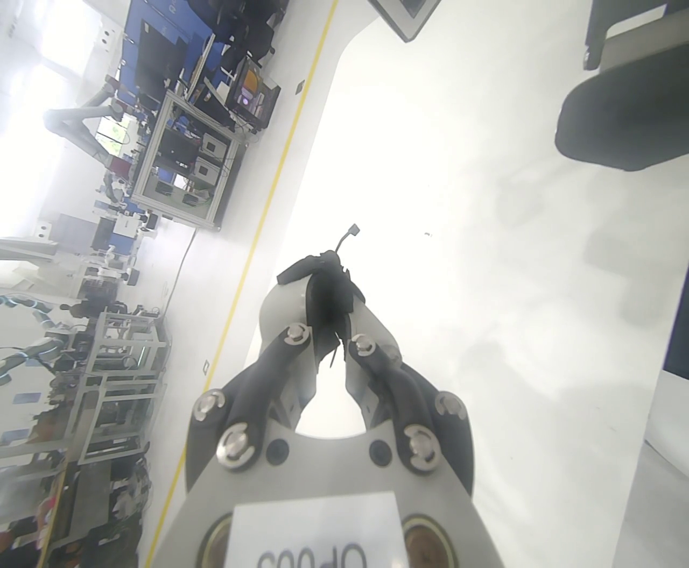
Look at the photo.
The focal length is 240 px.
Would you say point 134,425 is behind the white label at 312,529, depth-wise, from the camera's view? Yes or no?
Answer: yes
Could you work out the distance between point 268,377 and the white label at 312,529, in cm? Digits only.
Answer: 3.9
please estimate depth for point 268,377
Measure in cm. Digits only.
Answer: 8.0
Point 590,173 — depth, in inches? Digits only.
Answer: 9.1
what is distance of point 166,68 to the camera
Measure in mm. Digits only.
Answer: 2395
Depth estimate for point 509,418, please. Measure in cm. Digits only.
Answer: 22.9
